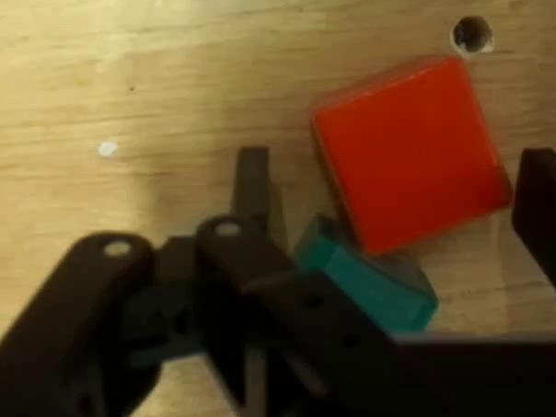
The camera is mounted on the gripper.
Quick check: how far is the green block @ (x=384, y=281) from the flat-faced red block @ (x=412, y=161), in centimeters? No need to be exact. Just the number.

3

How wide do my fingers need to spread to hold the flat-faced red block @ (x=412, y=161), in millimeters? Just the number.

34

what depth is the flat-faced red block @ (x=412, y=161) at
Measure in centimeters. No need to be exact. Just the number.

15

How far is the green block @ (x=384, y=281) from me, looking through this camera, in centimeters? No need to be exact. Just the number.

16

